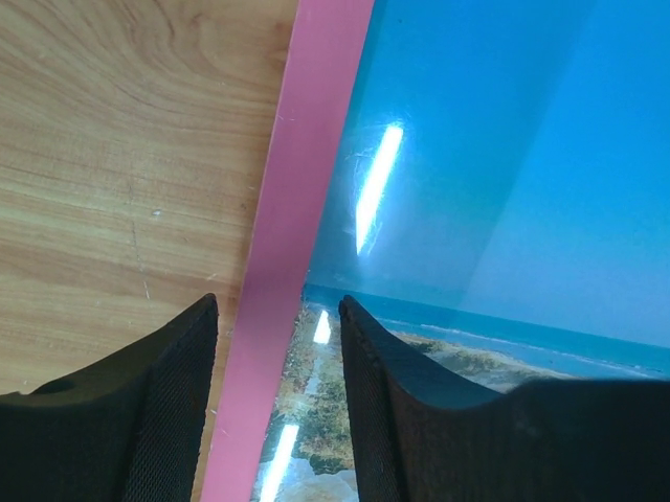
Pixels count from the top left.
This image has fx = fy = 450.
### Please report the distance between the lens and point x=366, y=476. (in cm) No need to be exact.
10cm

### Estimate depth: point x=375, y=290. (in cm) No need to be exact.
17cm

### camera to point x=284, y=464 longer than camera to point x=419, y=164?
Yes

### Give me the depth of point x=622, y=265. (in cm) No need to be exact.
18cm

### Quick one: depth of point x=417, y=259? (in cm) No need to be exact.
17cm

### Quick check: how far is point x=417, y=259 from point x=419, y=164? (in cm) No need to be exact.
3cm

### Report the depth value at point x=560, y=276. (in cm) No need to be exact.
18cm

